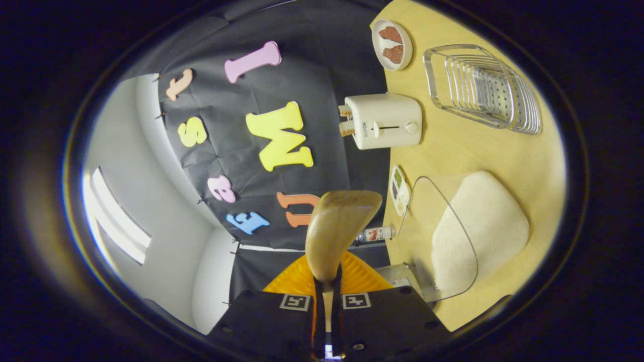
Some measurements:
### Identify whichever of the spot at (286, 183) and the wooden spoon near (337, 226) lies farther from the camera.
spot at (286, 183)

### For the white towel near (453, 236) and the spot at (368, 145), whose distance to the camera is larger?
spot at (368, 145)

### Range to the spot at (299, 212)? (Unit: millimetres) Number only.
898

### depth check: the spot at (185, 209) beyond the spot at (352, 104)?
yes

### distance from camera to the spot at (394, 99)? (Unit: millimetres) Number only.
303

### Camera-to-spot at (398, 248) range? (Unit: millimetres) Number only.
609

